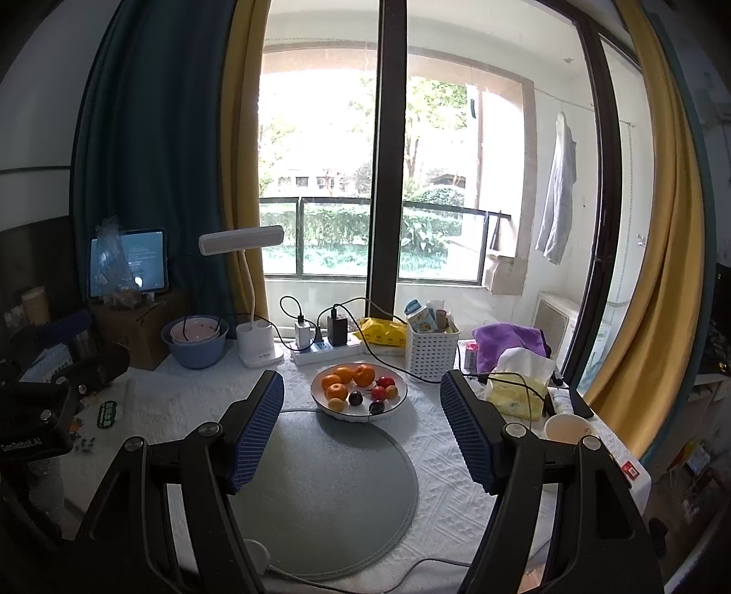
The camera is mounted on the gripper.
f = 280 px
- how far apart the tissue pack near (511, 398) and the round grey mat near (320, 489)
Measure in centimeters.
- 36.4 centimeters
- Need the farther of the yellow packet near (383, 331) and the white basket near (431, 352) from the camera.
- the yellow packet
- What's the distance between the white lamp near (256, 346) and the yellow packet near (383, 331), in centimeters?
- 30.4 centimeters
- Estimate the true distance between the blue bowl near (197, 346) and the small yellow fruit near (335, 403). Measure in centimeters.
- 30.7 centimeters
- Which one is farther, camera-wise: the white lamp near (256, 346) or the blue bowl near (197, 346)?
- the white lamp
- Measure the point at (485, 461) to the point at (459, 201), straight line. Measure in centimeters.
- 223.8 centimeters
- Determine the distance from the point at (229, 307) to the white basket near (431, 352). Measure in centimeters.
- 49.1 centimeters
